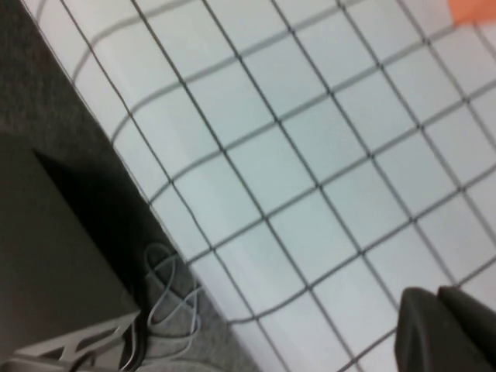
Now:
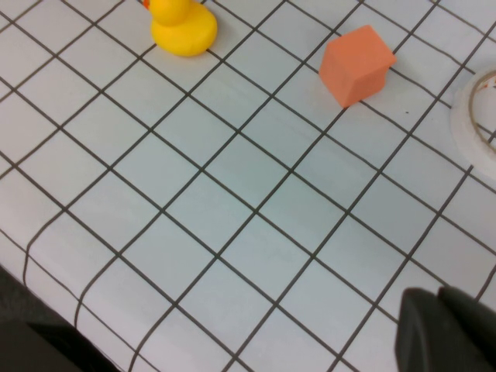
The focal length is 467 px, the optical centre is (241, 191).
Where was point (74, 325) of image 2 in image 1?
[113, 135]
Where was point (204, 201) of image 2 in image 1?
[283, 60]
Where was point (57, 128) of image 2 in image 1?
out of view
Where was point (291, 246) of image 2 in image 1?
[353, 137]
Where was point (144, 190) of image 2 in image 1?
[226, 25]
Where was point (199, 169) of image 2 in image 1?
[288, 26]
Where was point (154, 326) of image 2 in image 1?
[196, 162]
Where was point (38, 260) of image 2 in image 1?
[99, 56]
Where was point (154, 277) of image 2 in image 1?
[210, 116]
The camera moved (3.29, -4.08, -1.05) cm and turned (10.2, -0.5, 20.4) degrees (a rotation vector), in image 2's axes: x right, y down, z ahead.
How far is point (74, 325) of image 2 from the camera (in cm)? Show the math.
Match in image 1: (113, 135)
Lens distortion: small
Corrected for the turn = (113, 135) rotated by (-10.2, 0.5, -20.4) degrees = (120, 264)
Disparity in y = 264 − 325 = -61 px
Pixels from centre = 264 − 191 = 73 px
Depth = (focal length × move down − pixels from centre × move ahead) / disparity = (467 × (-4.08) − 73 × (-1.05)) / (-61) = (-1905.36 − (-76.65)) / (-61) = -1828.71 / (-61) = 30.0 cm
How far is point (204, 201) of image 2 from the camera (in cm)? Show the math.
Match in image 1: (283, 60)
Lens distortion: small
Corrected for the turn = (283, 60) rotated by (-10.2, 0.5, -20.4) degrees = (253, 138)
Disparity in y = 138 − 201 = -63 px
Pixels from centre = 138 − 191 = -53 px
Depth = (focal length × move down − pixels from centre × move ahead) / disparity = (467 × (-4.08) − (-53) × (-1.05)) / (-63) = (-1905.36 − 55.65) / (-63) = -1961.01 / (-63) = 31.1 cm
